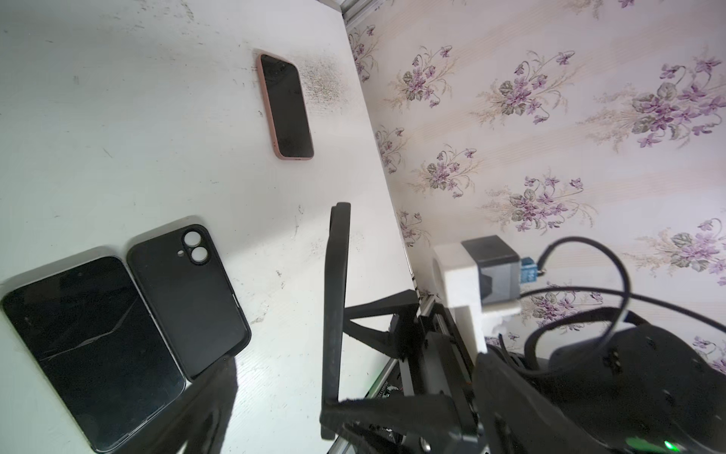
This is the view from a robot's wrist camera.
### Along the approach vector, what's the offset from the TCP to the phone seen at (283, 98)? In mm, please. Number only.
381

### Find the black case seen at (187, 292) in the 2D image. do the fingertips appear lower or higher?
lower

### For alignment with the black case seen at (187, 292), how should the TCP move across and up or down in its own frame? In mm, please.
left by 184, down by 97

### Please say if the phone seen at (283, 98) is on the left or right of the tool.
left

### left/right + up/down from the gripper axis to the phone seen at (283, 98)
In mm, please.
left by 118, up by 72

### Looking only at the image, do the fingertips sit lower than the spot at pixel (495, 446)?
no

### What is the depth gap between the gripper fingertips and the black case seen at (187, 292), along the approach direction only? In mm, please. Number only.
152

